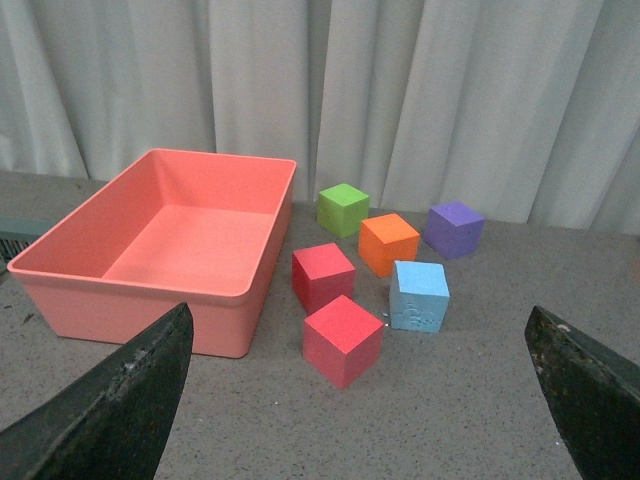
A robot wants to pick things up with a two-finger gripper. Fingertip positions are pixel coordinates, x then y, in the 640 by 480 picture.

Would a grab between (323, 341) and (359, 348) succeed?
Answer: No

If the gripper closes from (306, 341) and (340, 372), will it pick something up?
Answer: No

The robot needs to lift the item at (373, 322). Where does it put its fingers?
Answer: [[300, 335], [383, 354]]

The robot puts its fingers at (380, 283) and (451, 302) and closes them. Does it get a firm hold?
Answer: Yes

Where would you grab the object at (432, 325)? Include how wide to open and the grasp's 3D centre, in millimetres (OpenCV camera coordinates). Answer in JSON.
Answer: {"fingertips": [[384, 281], [451, 312]], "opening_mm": 90, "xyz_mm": [118, 61, 485]}

